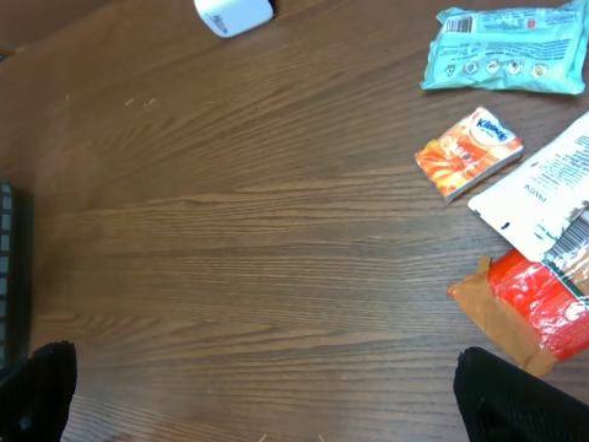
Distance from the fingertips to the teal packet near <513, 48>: 37.0 centimetres.
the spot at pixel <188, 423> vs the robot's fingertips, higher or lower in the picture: Lower.
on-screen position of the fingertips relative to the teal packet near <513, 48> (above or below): Below.
